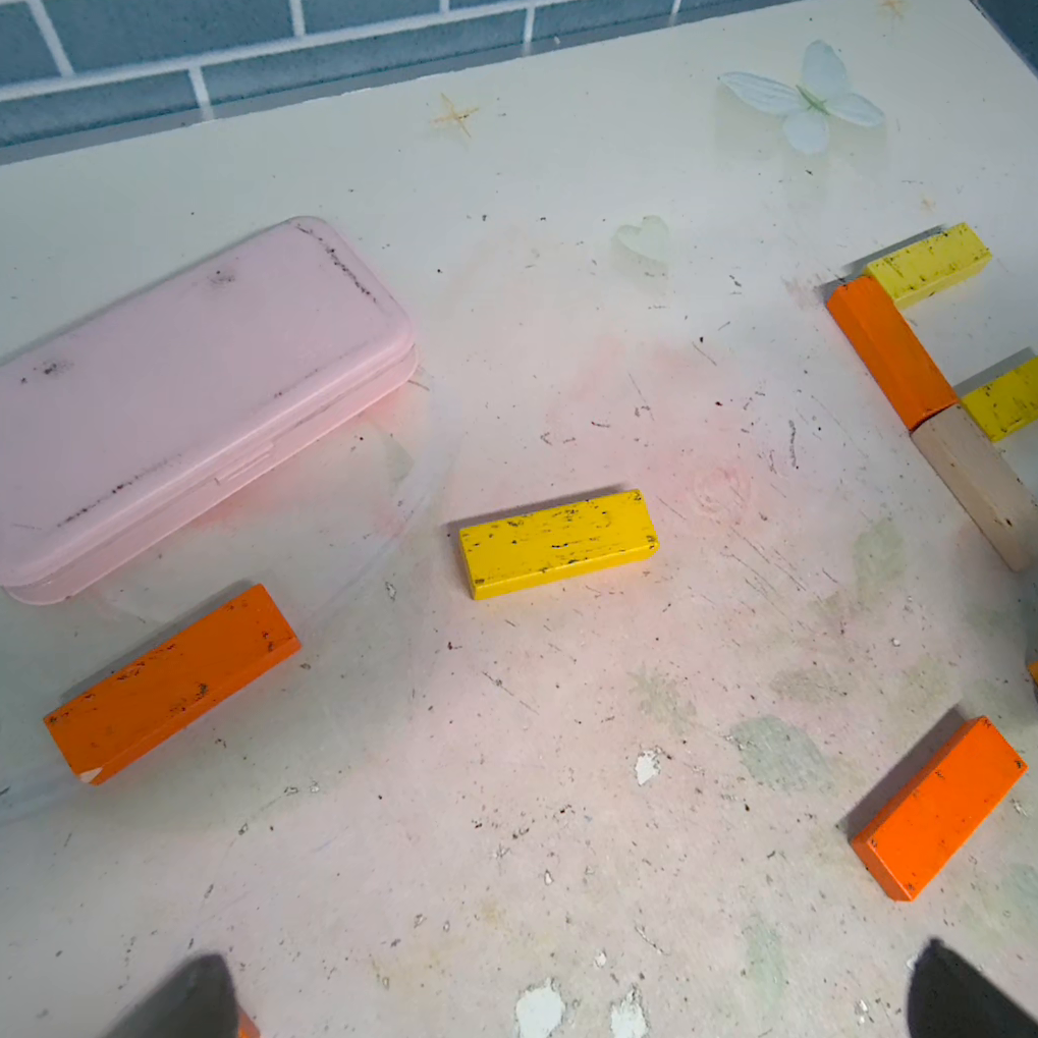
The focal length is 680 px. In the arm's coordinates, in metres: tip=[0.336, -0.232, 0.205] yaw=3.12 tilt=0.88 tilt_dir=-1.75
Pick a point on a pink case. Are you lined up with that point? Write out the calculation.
Pink case: pixel (113, 431)
Going straight down, the gripper lands at: (478, 907)
Offset right in the picture ≈ -0.158 m
Offset up in the picture ≈ 0.167 m
Picture right, in the arm's axes = (cos(yaw), sin(yaw)) = (cos(3.12), sin(3.12)) = (-1.000, 0.022)
Picture up, in the arm's axes = (-sin(yaw), cos(yaw)) = (-0.022, -1.000)
Move = offset right * picture right + offset up * picture up = -0.158 * (-1.000, 0.022) + 0.167 * (-0.022, -1.000) = (0.154, -0.170) m
Target = tip + move = (0.336, -0.232) + (0.154, -0.170) = (0.490, -0.402) m
Distance to move = sqrt(0.154^2 + (-0.170)^2) = 0.229 m
Lined up (within 0.02 m)? 0.229 >= 0.02, so no
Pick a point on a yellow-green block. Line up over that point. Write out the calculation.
Yellow-green block: pixel (548, 545)
Going straight down, the gripper lands at: (478, 907)
Offset right in the picture ≈ 0.023 m
Offset up in the picture ≈ 0.140 m
Picture right, in the arm's axes = (cos(yaw), sin(yaw)) = (cos(3.12), sin(3.12)) = (-1.000, 0.022)
Picture up, in the arm's axes = (-sin(yaw), cos(yaw)) = (-0.022, -1.000)
Move = offset right * picture right + offset up * picture up = 0.023 * (-1.000, 0.022) + 0.140 * (-0.022, -1.000) = (-0.026, -0.139) m
Target = tip + move = (0.336, -0.232) + (-0.026, -0.139) = (0.310, -0.371) m
Distance to move = sqrt((-0.026)^2 + (-0.139)^2) = 0.141 m
Lined up to begin with (within 0.02 m)? 0.141 >= 0.02, so no
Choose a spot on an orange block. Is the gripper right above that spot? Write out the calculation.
Orange block: pixel (909, 842)
Going straight down, the gripper lands at: (478, 907)
Offset right in the picture ≈ 0.182 m
Offset up in the picture ≈ 0.023 m
Picture right, in the arm's axes = (cos(yaw), sin(yaw)) = (cos(3.12), sin(3.12)) = (-1.000, 0.022)
Picture up, in the arm's axes = (-sin(yaw), cos(yaw)) = (-0.022, -1.000)
Move = offset right * picture right + offset up * picture up = 0.182 * (-1.000, 0.022) + 0.023 * (-0.022, -1.000) = (-0.183, -0.019) m
Target = tip + move = (0.336, -0.232) + (-0.183, -0.019) = (0.153, -0.251) m
Distance to move = sqrt((-0.183)^2 + (-0.019)^2) = 0.184 m
Lined up (within 0.02 m)? 0.184 >= 0.02, so no
